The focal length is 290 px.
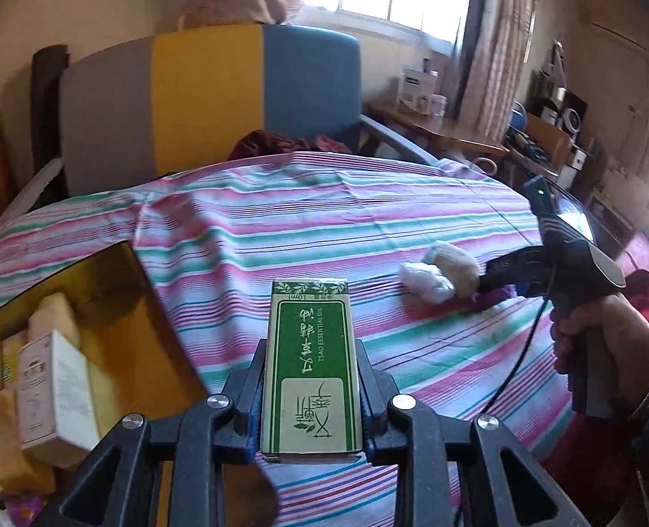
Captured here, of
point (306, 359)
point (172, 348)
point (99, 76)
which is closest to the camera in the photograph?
point (306, 359)

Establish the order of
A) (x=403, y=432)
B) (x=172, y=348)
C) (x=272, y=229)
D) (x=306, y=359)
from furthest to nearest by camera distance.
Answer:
(x=272, y=229), (x=172, y=348), (x=306, y=359), (x=403, y=432)

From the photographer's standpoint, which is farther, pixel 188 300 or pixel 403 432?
pixel 188 300

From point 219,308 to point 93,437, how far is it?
0.167m

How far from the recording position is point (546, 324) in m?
0.297

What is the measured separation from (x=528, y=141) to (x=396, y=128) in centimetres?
106.2

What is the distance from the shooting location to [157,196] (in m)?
0.402

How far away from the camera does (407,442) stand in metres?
0.062

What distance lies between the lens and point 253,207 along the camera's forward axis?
40.4 cm

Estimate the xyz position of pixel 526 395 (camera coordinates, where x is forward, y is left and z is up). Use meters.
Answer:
(0.216, -0.210, -0.132)

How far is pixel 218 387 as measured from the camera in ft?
0.648

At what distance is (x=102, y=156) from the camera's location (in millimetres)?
696

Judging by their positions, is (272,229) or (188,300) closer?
(188,300)

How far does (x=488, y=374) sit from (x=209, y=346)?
0.266m

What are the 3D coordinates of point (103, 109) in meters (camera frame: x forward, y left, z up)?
(0.622, 0.711, 0.514)

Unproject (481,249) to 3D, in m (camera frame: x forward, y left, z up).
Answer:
(0.412, -0.253, 0.023)

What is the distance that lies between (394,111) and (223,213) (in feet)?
3.483

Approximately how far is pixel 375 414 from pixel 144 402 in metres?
0.199

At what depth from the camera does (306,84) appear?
849mm

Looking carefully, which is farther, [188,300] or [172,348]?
[188,300]

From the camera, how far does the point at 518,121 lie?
1.449m

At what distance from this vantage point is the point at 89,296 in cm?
22.9

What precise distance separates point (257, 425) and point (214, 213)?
0.330m
